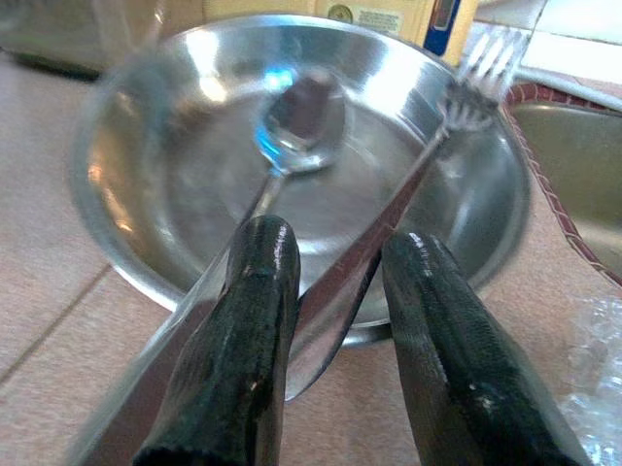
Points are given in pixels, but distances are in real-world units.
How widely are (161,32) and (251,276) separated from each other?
0.823 ft

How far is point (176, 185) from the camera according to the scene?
169 millimetres

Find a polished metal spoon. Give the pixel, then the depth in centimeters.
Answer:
(297, 117), 18.8 centimeters

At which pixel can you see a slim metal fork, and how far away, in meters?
(467,92), 0.168 meters

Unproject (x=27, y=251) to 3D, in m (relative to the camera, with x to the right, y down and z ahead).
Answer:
(-0.107, 0.008, 0.146)

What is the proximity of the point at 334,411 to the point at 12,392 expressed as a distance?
0.090 meters

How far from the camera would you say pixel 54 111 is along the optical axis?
0.759 feet

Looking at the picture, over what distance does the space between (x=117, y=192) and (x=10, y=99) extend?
15.6cm

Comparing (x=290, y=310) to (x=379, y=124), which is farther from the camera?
(x=379, y=124)

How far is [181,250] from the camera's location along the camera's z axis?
151mm

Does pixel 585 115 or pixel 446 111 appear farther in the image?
pixel 585 115

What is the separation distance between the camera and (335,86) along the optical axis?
0.200 meters

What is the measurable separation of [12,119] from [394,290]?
0.242m

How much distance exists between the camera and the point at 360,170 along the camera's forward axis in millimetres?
193

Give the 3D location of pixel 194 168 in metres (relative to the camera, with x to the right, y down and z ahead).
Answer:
(-0.054, -0.029, 0.177)

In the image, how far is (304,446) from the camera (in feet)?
0.342

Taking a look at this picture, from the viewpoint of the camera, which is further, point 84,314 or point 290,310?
point 84,314

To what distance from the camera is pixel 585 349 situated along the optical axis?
0.462 ft

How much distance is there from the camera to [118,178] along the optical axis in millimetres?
150
